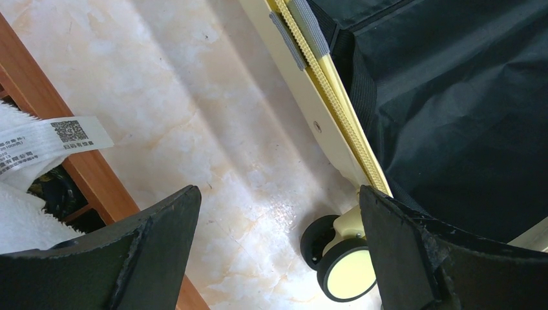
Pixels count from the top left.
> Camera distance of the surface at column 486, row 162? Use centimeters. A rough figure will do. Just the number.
25
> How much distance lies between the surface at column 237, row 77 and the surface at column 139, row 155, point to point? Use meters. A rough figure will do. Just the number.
0.11
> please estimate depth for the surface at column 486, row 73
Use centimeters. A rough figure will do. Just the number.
27
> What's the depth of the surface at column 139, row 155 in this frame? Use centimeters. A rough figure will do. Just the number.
23
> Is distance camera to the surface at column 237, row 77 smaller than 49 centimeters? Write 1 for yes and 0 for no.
1
